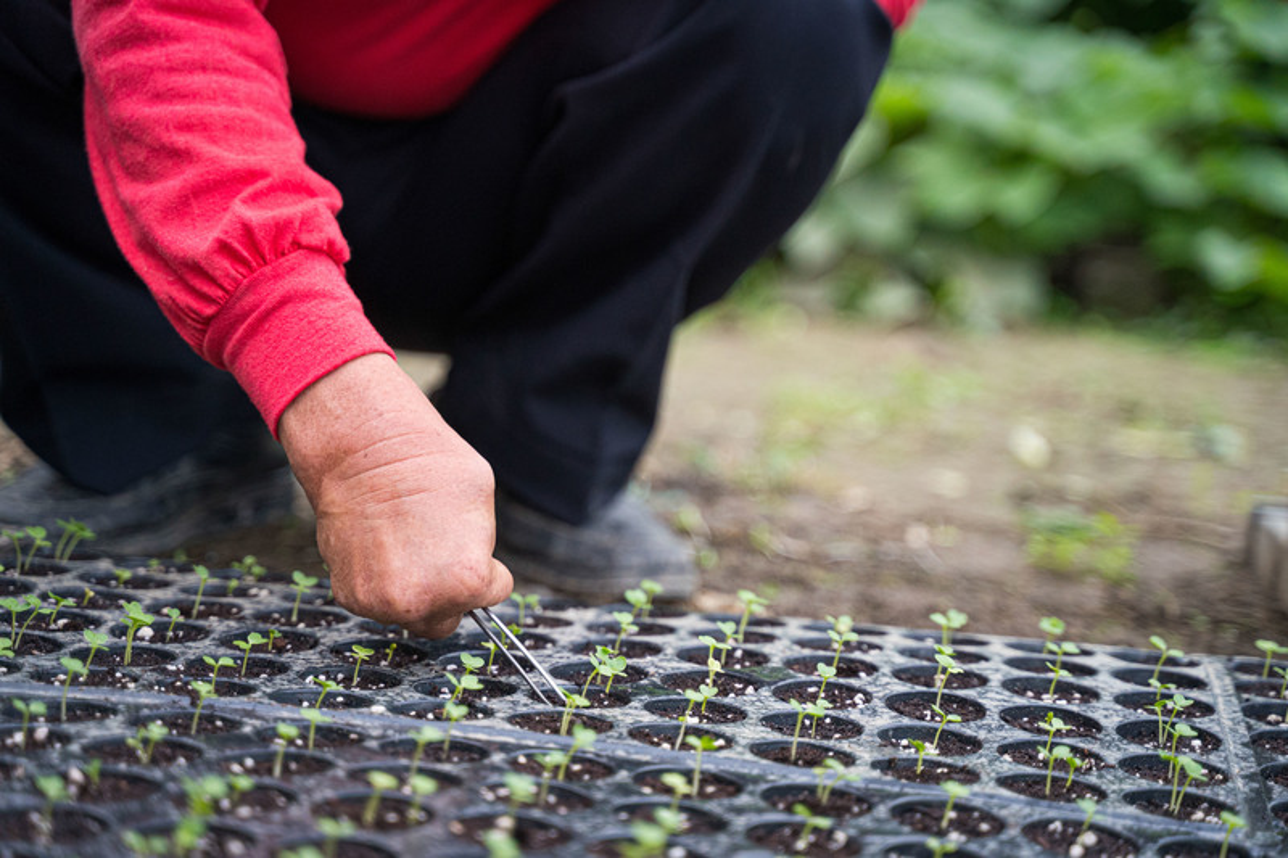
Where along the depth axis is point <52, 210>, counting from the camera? 43.0 inches
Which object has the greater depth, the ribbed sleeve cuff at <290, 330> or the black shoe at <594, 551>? The black shoe
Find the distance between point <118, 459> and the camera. 45.3 inches
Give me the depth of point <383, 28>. 41.0 inches
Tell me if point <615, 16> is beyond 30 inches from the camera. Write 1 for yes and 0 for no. 1
